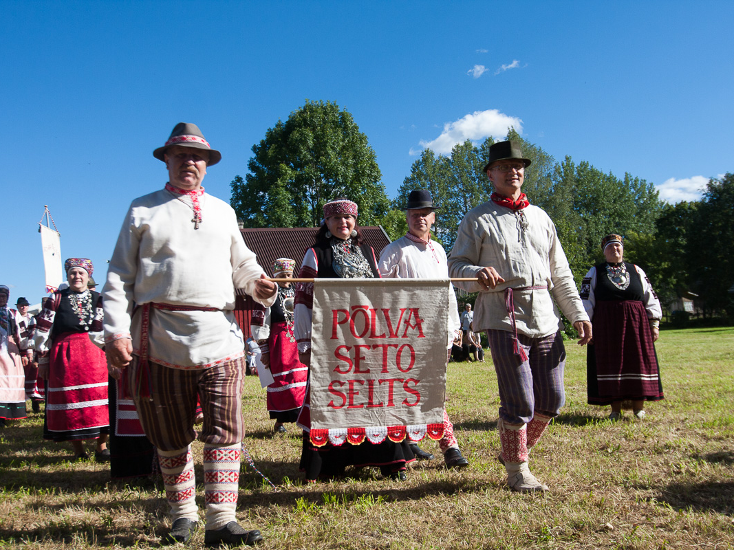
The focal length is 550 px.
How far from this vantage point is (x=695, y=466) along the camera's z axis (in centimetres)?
419

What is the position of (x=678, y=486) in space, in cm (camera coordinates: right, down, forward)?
(216, 146, 378)

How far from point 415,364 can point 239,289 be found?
133cm

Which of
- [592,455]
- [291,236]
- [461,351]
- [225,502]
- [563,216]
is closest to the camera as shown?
[225,502]

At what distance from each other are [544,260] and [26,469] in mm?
5112

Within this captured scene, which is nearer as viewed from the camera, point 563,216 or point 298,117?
point 298,117

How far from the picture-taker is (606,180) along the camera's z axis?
202ft

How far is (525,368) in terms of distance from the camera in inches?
145

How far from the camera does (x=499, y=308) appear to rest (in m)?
3.77

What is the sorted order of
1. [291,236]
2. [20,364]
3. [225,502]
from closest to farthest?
1. [225,502]
2. [20,364]
3. [291,236]

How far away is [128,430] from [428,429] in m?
2.57

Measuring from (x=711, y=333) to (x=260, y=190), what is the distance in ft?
84.9

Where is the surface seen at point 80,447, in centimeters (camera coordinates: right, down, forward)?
(-296, 178, 567)

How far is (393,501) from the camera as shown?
3710 millimetres

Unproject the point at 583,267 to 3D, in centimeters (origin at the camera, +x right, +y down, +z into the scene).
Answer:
(1177, -43, 2978)

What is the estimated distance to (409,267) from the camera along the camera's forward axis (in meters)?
4.80

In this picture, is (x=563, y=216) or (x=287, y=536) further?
(x=563, y=216)

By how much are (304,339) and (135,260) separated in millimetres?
1397

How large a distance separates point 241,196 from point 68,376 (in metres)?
27.3

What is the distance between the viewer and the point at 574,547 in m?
2.85

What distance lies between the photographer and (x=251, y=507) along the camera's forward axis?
3.75m

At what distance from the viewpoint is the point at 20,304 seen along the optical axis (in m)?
12.0

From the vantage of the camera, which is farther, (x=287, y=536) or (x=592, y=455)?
(x=592, y=455)
